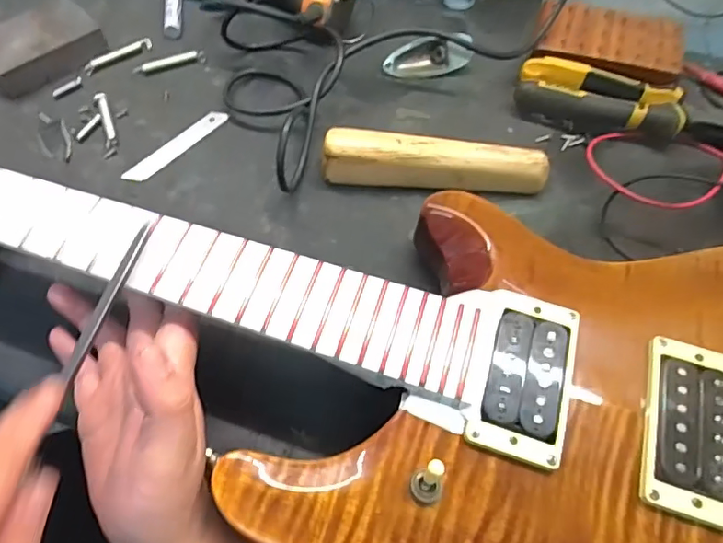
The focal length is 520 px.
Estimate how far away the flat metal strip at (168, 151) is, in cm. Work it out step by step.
Edges: (128, 181), (225, 113)
True size ≈ 10.0 cm
Apparent size = sqrt((225 - 128)^2 + (181 - 113)^2) = 118 px
Depth = focal length * true size / apparent size = 520 * 10.0 / 118 = 44.1 cm
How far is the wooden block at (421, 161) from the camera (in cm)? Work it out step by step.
Edges: (321, 154), (549, 172)
True size ≈ 17.6 cm
Apparent size = sqrt((549 - 321)^2 + (172 - 154)^2) = 229 px
Depth = focal length * true size / apparent size = 520 * 17.6 / 229 = 40.0 cm
